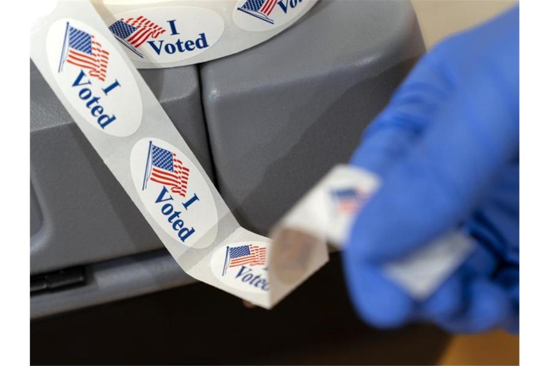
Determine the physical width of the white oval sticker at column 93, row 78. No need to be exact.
1 in.
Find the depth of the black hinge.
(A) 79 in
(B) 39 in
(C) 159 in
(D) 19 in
(D)
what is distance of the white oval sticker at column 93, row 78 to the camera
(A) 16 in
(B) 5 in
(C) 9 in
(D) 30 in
(A)
